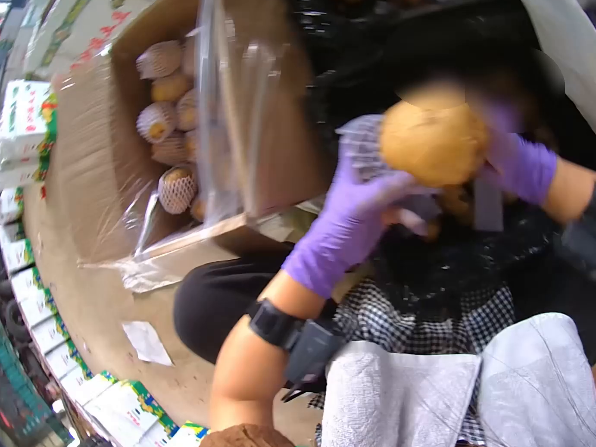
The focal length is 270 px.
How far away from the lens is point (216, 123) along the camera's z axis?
0.304 meters

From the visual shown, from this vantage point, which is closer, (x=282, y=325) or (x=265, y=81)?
(x=282, y=325)

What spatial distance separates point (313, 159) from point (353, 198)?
0.520 feet

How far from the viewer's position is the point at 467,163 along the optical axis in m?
0.166

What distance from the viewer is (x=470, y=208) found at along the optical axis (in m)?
0.410

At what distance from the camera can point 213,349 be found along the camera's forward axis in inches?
11.08

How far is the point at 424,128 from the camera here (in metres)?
0.166

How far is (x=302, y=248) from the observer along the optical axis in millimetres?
247

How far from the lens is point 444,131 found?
0.515ft

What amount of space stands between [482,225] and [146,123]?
63.4 cm

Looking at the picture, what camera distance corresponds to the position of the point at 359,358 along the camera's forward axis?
8.03 inches

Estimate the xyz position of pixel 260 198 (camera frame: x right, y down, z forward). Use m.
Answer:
(-0.045, -0.030, 0.318)

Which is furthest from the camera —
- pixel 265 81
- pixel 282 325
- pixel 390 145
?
pixel 265 81

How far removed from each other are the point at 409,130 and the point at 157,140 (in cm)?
44.3

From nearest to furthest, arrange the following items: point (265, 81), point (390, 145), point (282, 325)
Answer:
point (390, 145) < point (282, 325) < point (265, 81)

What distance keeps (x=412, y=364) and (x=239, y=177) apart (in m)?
0.282

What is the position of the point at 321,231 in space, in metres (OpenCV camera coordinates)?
(0.021, 0.007, 0.236)

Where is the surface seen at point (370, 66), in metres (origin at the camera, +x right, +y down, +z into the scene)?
(0.092, -0.212, 0.301)

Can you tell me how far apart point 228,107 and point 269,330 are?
256mm

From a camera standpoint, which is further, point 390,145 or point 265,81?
point 265,81

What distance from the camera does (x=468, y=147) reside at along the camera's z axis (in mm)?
158

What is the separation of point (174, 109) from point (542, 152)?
1.836 ft
